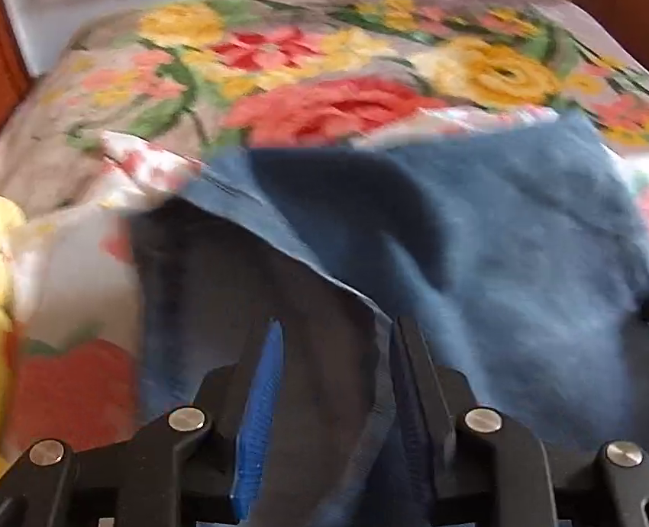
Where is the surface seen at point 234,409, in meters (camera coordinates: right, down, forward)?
(-0.016, 0.027, 0.083)

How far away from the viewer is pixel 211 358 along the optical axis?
0.170 meters

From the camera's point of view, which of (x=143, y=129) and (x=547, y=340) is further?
(x=143, y=129)

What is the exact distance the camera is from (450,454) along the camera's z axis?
2.88 inches

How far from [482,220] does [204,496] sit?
0.567 ft

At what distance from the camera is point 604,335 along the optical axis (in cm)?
19.1

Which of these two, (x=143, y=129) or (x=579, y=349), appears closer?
(x=579, y=349)

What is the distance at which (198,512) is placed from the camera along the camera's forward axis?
0.067 metres

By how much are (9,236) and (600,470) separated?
0.587 metres

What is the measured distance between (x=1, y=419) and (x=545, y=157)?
18.80 inches

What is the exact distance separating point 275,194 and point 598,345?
158 mm

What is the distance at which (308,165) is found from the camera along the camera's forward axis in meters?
0.183

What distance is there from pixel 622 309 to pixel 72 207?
54.6cm

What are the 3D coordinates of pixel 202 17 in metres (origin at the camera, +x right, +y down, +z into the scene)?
(-0.296, -0.584, 0.997)

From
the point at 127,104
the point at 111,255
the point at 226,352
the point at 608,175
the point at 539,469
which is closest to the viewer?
the point at 539,469

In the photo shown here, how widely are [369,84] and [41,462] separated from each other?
863 millimetres

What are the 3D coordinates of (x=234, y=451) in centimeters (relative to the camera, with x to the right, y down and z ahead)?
(-1.5, 3.1, 7.4)

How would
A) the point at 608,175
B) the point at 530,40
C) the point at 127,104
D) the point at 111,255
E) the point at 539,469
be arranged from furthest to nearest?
the point at 530,40 > the point at 127,104 > the point at 111,255 > the point at 608,175 > the point at 539,469

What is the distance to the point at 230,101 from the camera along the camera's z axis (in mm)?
798

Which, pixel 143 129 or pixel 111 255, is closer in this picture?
pixel 111 255

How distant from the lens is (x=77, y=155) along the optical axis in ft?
2.089

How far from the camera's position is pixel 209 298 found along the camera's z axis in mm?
179

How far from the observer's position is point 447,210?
19.1 cm
